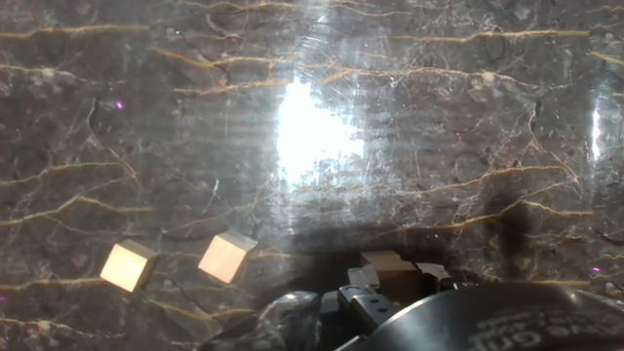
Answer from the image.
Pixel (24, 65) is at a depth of 10 in.
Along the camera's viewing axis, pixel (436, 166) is 10 in out.
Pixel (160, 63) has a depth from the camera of 10 in.
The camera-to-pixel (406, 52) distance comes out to 10 in.
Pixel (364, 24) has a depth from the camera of 10 in.
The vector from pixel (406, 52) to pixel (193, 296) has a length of 7 in.
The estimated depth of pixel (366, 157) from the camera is 10 in.
